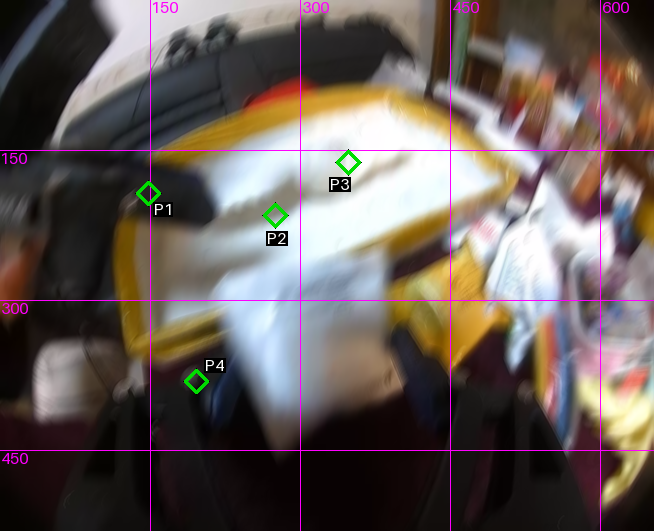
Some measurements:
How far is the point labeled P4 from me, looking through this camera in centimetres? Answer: 7.1 cm
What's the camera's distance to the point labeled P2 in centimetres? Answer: 19.0 cm
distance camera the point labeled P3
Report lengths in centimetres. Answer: 21.2 cm
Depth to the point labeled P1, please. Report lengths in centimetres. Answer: 8.1 cm
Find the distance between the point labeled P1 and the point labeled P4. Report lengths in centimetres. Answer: 7.4 cm
